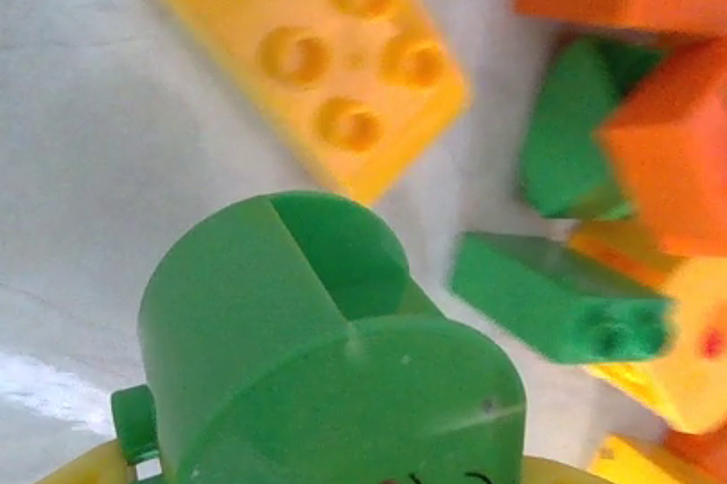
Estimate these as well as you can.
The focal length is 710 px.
The estimate for the length of the green block at (582, 314) is 4.8 cm.
In this image, the depth of the green block at (582, 314) is roughly 13.9 cm.
